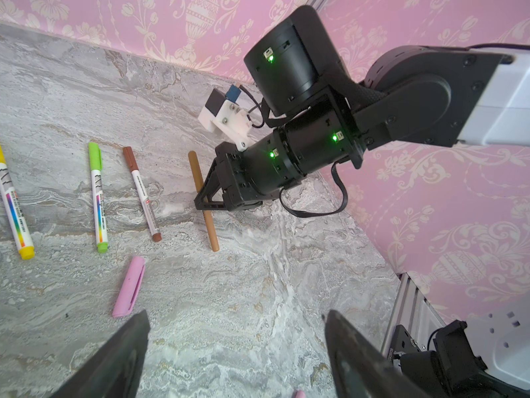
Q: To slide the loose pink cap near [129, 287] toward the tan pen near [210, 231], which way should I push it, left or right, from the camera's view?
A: Right.
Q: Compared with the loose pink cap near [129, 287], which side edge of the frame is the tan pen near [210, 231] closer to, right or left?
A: Right.
